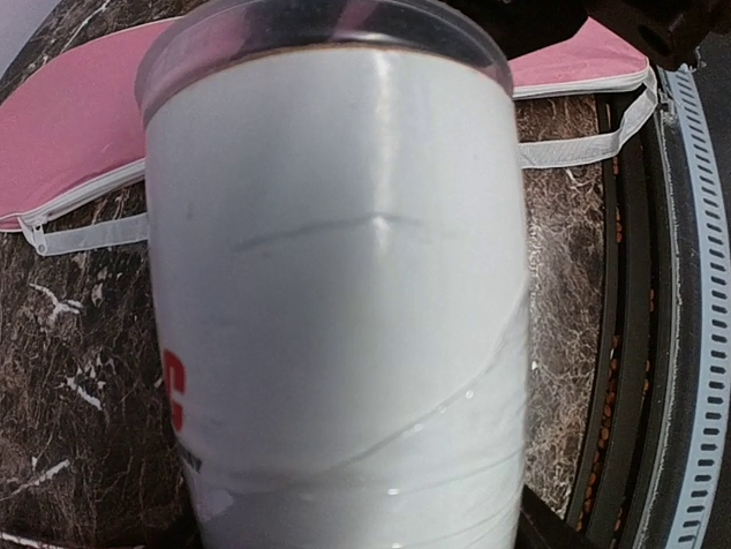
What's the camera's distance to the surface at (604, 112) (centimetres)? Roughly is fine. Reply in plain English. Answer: The camera is separated from the surface at (604, 112) by 26 cm.
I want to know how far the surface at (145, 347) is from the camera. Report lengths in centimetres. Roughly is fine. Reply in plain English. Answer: From where the picture was taken, the surface at (145, 347) is about 22 cm away.
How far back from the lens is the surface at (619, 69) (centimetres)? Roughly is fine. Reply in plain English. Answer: The surface at (619, 69) appears at a camera distance of 25 cm.
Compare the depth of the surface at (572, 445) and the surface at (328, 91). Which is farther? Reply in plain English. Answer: As for the surface at (572, 445) and the surface at (328, 91), the farther away is the surface at (572, 445).
